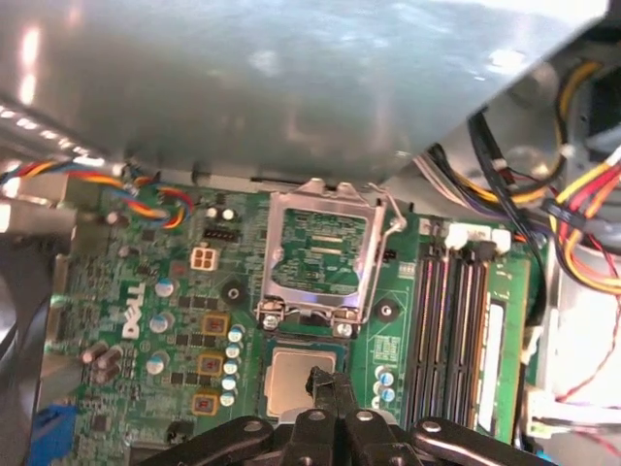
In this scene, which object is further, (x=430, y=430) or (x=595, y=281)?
(x=595, y=281)

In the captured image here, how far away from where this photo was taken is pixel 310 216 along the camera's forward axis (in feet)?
0.627

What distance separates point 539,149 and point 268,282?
0.542ft

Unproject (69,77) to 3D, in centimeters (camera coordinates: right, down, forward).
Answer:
(-6.0, -4.0, 9.4)

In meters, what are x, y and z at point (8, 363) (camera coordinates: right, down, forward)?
(-0.103, 0.043, 0.129)

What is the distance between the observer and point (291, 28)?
6.2 cm

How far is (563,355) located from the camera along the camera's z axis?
0.665 feet

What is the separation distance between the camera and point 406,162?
13.4cm

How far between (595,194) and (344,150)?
108 millimetres

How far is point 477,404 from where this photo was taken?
0.581ft

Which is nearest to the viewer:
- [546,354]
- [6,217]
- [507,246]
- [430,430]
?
[430,430]

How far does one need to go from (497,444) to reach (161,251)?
15.7cm

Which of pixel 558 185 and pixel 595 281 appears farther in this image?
pixel 558 185

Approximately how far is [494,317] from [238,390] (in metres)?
0.125

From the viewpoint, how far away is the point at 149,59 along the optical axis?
79mm

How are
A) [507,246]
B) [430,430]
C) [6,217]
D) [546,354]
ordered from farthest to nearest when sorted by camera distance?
[546,354] > [507,246] > [6,217] > [430,430]

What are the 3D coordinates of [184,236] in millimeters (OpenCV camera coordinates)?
(-62, -1, 187)

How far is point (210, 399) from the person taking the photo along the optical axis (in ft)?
0.580

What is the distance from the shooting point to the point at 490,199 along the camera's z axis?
0.191 meters

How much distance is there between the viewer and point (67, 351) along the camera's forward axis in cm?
18.0

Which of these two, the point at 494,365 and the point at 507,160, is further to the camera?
the point at 507,160

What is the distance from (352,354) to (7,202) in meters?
0.165

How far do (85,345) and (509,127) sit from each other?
247mm
